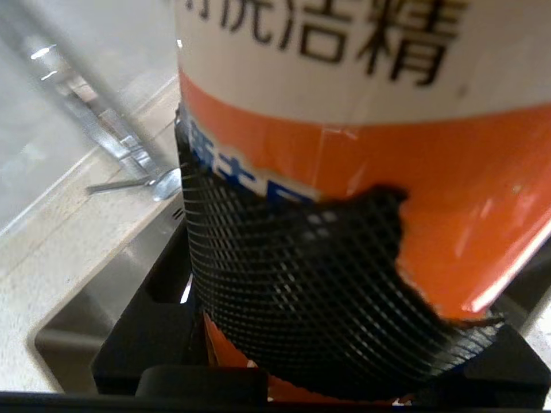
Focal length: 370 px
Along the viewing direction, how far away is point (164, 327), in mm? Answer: 83
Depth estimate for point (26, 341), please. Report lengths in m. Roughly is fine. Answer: 0.43
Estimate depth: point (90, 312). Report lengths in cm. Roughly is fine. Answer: 49
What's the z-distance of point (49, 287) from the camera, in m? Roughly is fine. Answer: 0.46
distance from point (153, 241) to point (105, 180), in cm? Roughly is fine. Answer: 11
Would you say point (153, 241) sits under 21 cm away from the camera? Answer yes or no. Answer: No
